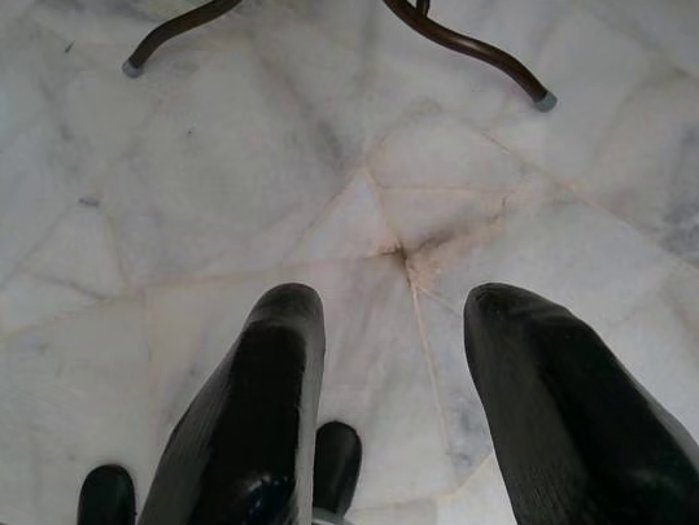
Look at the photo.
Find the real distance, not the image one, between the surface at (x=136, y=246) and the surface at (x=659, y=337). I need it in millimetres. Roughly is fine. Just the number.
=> 715
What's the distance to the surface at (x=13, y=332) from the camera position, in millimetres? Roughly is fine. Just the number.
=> 710
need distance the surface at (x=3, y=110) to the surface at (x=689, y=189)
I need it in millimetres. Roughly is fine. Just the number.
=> 1048
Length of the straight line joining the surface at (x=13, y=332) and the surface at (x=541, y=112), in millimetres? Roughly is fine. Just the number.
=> 823
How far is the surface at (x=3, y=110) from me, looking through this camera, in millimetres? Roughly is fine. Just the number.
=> 829
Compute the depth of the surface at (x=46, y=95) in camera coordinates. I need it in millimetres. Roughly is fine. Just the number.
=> 833
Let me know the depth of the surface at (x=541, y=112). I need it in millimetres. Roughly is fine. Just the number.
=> 783
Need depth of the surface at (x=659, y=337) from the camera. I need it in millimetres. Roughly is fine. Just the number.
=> 685
